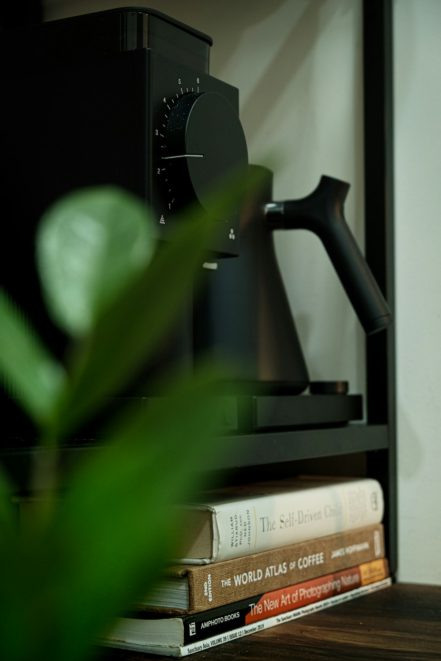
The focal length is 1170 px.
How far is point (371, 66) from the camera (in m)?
1.023
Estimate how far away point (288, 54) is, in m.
1.089
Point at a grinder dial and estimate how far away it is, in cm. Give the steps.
Position in the image: (205, 153)
Edge pixels: (198, 93), (215, 219)
Span in the image = sqrt((215 - 198)^2 + (219 - 93)^2) = 127 px
True span: about 7.8 cm
Distance from the camera = focal length * true span / span in the image = 1170 * 7.8 / 127 = 71.9 cm
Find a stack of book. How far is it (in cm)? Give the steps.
Position in the image: (262, 564)
Edge pixels: (100, 641), (383, 504)
Span in the image = sqrt((383 - 100)^2 + (641 - 504)^2) = 314 px
True span: about 21.2 cm
Distance from the camera = focal length * true span / span in the image = 1170 * 21.2 / 314 = 79.0 cm
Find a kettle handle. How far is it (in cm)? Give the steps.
Position in the image: (336, 246)
Edge pixels: (304, 198), (385, 326)
Span in the image = sqrt((385 - 304)^2 + (326 - 198)^2) = 151 px
True span: about 11.7 cm
Distance from the camera = focal length * true span / span in the image = 1170 * 11.7 / 151 = 90.7 cm
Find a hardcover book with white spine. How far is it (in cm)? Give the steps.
Position in the image: (276, 515)
Edge pixels: (183, 535), (381, 494)
Span in the image = sqrt((381 - 183)^2 + (535 - 494)^2) = 202 px
True span: about 14.0 cm
Distance from the camera = focal length * true span / span in the image = 1170 * 14.0 / 202 = 81.1 cm
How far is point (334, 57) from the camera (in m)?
1.061
